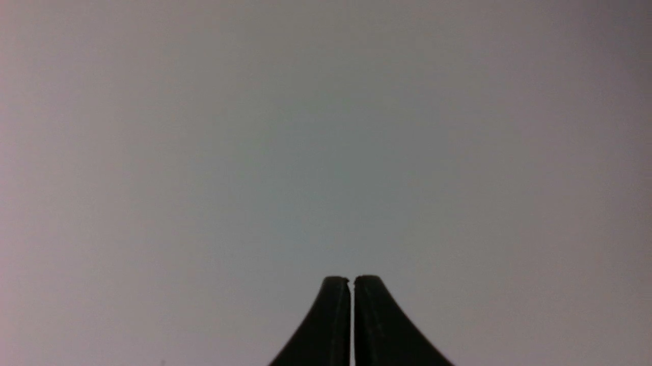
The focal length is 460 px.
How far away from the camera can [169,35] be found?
35.8cm

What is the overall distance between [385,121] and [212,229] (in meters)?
0.163

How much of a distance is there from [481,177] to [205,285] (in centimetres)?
23.8

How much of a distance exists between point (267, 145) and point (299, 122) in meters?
0.032

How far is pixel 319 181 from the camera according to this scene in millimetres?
368

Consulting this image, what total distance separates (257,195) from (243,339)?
11.8 centimetres

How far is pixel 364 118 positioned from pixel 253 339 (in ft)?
0.654

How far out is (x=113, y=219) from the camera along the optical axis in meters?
0.367

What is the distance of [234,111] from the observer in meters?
0.363

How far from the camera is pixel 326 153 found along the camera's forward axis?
0.366 meters

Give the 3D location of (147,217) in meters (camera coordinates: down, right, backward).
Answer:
(0.021, -0.149, -0.368)

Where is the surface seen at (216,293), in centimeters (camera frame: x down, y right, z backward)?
(8.2, -9.6, -37.2)

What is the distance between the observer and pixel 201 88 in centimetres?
36.1

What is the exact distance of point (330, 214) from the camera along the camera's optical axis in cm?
37.0

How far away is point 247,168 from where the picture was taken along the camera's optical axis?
1.201ft

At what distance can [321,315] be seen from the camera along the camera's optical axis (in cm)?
9.4

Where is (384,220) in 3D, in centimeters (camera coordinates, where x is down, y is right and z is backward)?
(2.3, 3.9, -37.1)

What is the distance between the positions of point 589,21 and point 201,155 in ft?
1.062
